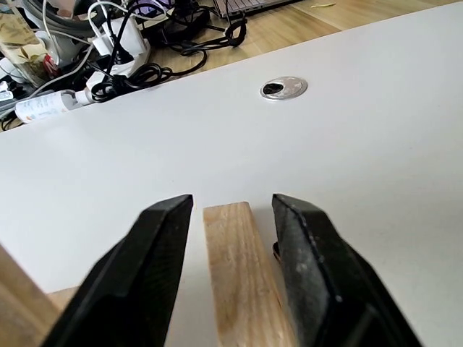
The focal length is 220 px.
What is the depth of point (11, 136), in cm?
36.7
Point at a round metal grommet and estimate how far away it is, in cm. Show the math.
Position in the image: (282, 88)
Endpoints: (261, 88), (306, 88)
Span in the image = 306 - 261 = 45 px
True span ≈ 5.9 cm
Depth = focal length * true span / span in the image = 220 * 5.9 / 45 = 28.8 cm
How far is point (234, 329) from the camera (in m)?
0.108
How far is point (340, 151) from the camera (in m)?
0.200
